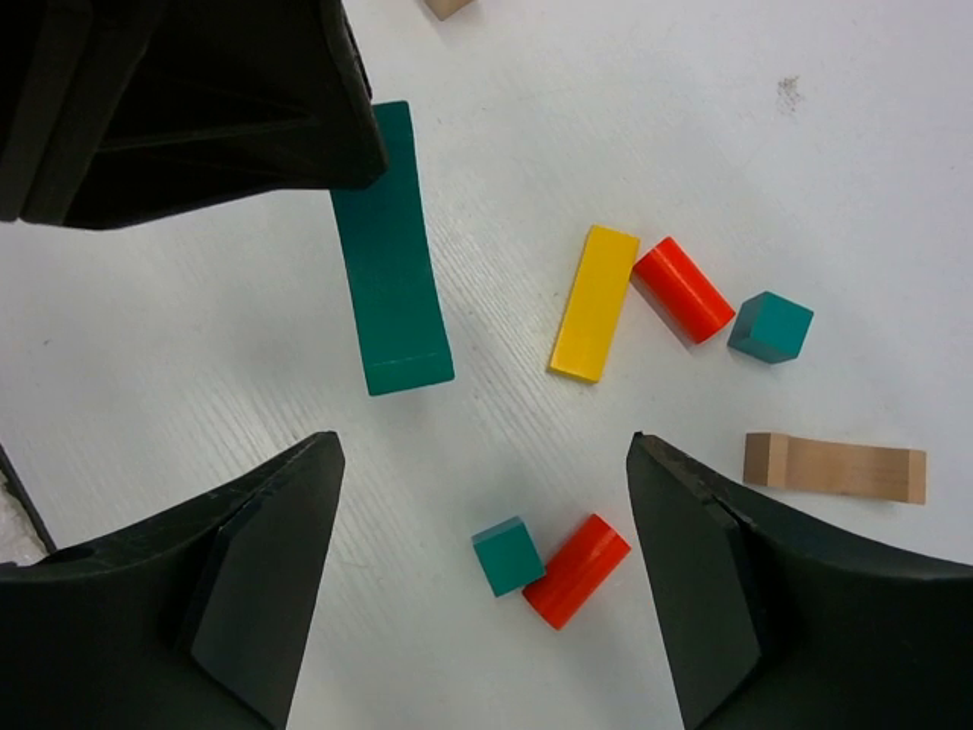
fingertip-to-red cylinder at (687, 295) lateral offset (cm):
right by 9.6
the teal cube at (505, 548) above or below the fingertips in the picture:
below
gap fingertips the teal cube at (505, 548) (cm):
12.9
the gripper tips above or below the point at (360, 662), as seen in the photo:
above
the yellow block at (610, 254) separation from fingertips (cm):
17.3
